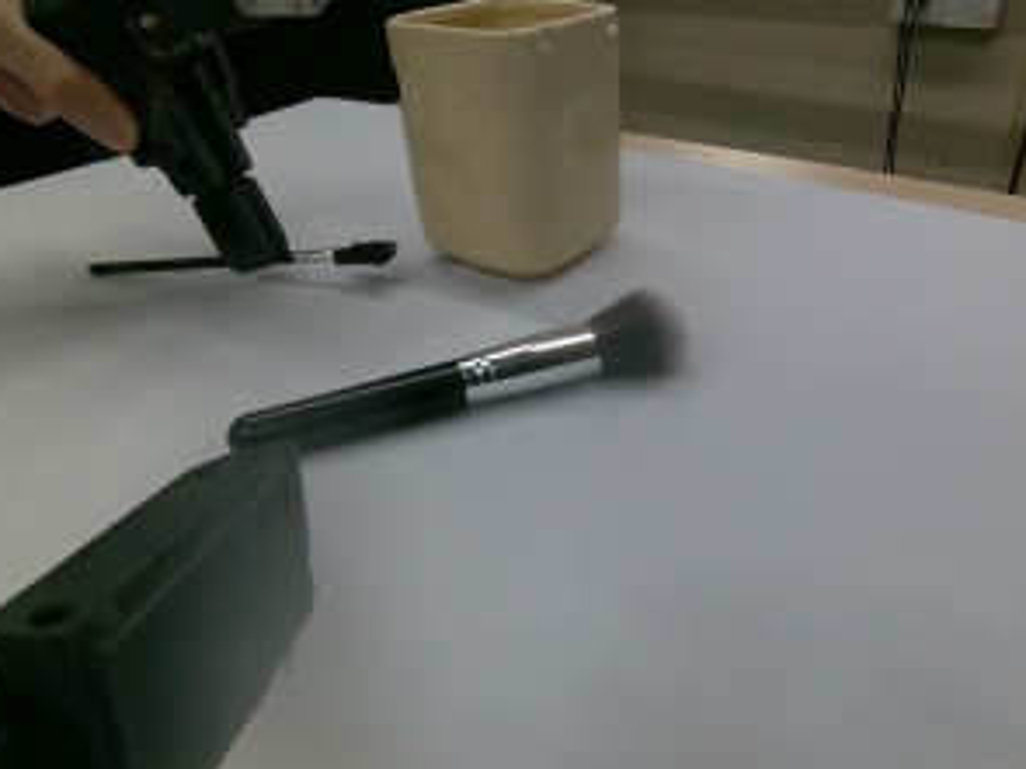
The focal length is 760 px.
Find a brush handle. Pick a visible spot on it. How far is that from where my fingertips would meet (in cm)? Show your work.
Where the fingertips would meet: pixel (663, 460), depth ≈ 11.2 cm
Brush handle: pixel (342, 415), depth ≈ 25.7 cm
Ahead = object depth - fingertip depth = 25.7 - 11.2 = 14.5 cm
Right of the fingertips ≈ -9.8 cm
Down from the fingertips ≈ -0.7 cm
Straight-line distance = √(ahead² + right² + down²) = √(14.5² + (-9.8)² + (-0.7)²) = 17.5 cm
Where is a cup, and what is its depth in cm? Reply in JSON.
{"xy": [506, 60], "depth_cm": 29.4}
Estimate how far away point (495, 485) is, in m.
0.24
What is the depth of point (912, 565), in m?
0.21
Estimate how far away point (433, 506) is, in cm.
23.4
